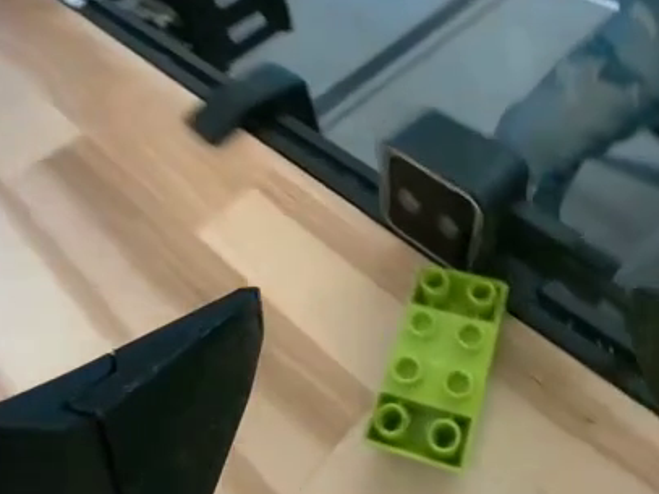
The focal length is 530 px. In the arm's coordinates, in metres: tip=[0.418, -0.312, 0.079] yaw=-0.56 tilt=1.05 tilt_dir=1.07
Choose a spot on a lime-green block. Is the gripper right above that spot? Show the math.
Lime-green block: at (437, 361)
Where the gripper would land: (464, 411)
Offset right in the image: about -0.007 m
Offset up in the image: about 0.015 m
Image right, in the arm's axes = (cos(yaw), sin(yaw)) = (cos(-0.56), sin(-0.56)) = (0.847, -0.531)
Image up, in the arm's axes = (-sin(yaw), cos(yaw)) = (0.531, 0.847)
Move = offset right * image right + offset up * image up = -0.007 * (0.847, -0.531) + 0.015 * (0.531, 0.847) = (0.002, 0.016) m
Target = tip + move = (0.418, -0.312) + (0.002, 0.016) = (0.420, -0.296) m
Length of the move = sqrt(0.002^2 + 0.016^2) = 0.016 m
Lined up (within 0.02 m)? 0.016 < 0.02, so yes
